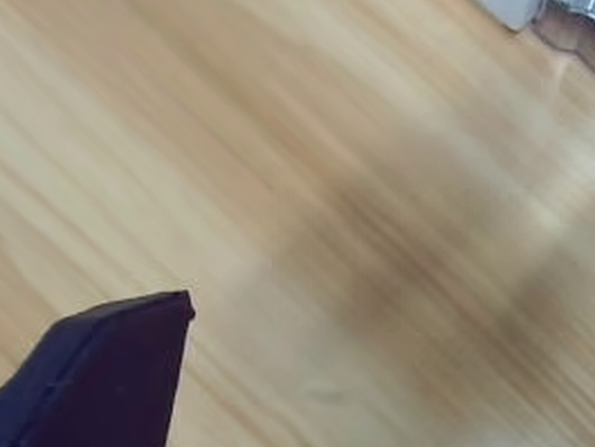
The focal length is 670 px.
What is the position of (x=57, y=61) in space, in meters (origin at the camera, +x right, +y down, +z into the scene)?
(-0.090, -0.060, 0.293)

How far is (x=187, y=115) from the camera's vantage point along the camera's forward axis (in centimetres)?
27.8

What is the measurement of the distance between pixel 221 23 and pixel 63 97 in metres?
0.066

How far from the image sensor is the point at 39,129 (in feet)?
0.941

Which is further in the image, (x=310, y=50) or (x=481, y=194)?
(x=310, y=50)

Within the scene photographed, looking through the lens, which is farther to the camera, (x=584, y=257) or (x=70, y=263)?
(x=70, y=263)

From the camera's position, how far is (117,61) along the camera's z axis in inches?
11.38

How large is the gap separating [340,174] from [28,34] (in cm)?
13.4

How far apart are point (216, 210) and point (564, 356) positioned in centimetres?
14.1

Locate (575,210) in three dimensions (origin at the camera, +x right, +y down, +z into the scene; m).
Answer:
(0.104, -0.007, 0.242)

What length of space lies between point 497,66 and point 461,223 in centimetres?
6.4

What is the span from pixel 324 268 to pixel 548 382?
0.094 meters

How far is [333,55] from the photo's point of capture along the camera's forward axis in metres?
0.275

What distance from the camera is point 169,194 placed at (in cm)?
27.1

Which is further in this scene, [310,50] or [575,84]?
[310,50]

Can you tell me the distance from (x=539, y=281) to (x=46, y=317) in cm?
18.3

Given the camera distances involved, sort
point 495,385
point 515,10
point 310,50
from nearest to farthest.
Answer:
point 495,385 → point 515,10 → point 310,50

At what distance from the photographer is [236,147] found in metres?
0.271

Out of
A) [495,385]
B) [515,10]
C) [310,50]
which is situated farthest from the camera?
[310,50]

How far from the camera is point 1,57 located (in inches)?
11.72

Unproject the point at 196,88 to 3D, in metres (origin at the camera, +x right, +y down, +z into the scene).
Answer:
(-0.037, -0.050, 0.280)

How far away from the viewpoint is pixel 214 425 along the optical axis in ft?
0.803

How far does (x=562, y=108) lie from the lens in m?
0.253
